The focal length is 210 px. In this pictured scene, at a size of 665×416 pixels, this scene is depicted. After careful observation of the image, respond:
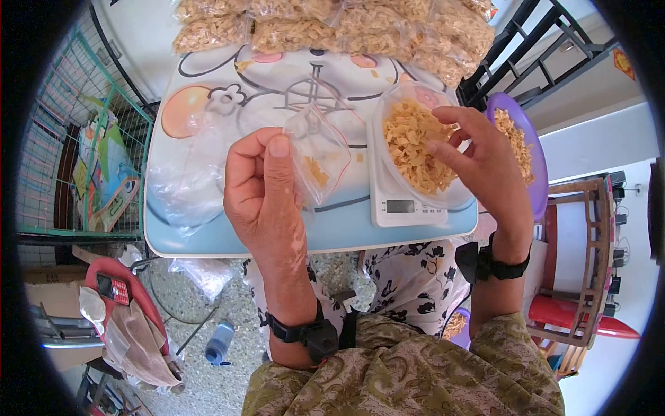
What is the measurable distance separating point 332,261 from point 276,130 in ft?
2.36

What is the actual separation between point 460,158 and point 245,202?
20.7 centimetres

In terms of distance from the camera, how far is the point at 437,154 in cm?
21.3

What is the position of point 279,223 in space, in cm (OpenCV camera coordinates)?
(-4.5, 1.2, 15.4)

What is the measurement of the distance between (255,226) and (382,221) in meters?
0.18

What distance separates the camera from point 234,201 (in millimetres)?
149

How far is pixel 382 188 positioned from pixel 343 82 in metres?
0.19

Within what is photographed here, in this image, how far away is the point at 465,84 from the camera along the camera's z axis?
44.39 inches

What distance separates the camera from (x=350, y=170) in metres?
0.30

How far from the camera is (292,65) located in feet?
0.95

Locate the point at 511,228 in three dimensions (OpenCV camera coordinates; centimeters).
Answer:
(17.4, 2.1, 16.7)

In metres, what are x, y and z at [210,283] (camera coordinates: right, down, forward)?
(-0.443, 0.257, 0.596)

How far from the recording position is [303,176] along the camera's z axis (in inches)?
6.59

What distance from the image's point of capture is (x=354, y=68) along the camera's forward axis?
1.055 feet

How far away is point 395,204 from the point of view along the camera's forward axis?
295 mm

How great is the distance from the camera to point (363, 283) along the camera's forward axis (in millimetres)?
823
